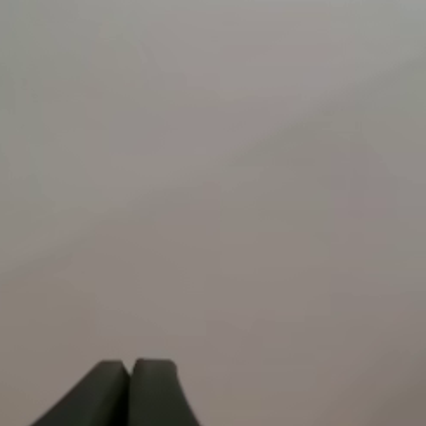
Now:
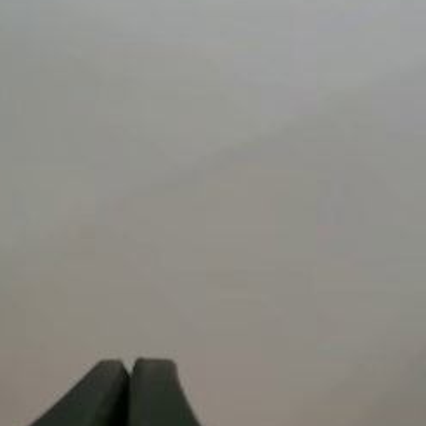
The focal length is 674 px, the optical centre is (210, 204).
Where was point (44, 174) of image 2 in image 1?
[6, 201]
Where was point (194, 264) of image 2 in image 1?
[180, 280]
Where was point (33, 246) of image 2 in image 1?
[3, 276]
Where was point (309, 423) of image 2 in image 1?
out of view
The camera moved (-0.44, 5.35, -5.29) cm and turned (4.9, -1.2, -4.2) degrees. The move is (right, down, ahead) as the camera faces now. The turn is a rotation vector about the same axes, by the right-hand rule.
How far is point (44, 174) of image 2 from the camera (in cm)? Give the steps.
Same point in image 1: (6, 201)
Lens distortion: small
With the camera's turn undone = (6, 201) rotated by (-4.9, 1.2, 4.2) degrees = (20, 244)
Disparity in y = 244 − 174 = 70 px
Pixels from centre = 244 − 204 = 40 px
Depth = (focal length × move down − pixels from centre × move ahead) ÷ disparity = (674 × 5.35 − 40 × (-5.29)) ÷ 70 = (3605.9 − (-211.6)) ÷ 70 = 3817.5 ÷ 70 = 54.5 cm
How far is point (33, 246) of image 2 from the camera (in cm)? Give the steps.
Same point in image 1: (3, 276)
Lens distortion: small
With the camera's turn undone = (3, 276) rotated by (-4.9, 1.2, 4.2) degrees = (9, 319)
Disparity in y = 319 − 246 = 73 px
Pixels from centre = 319 − 204 = 115 px
Depth = (focal length × move down − pixels from centre × move ahead) ÷ disparity = (674 × 5.35 − 115 × (-5.29)) ÷ 73 = (3605.9 − (-608.35)) ÷ 73 = 4214.25 ÷ 73 = 57.7 cm
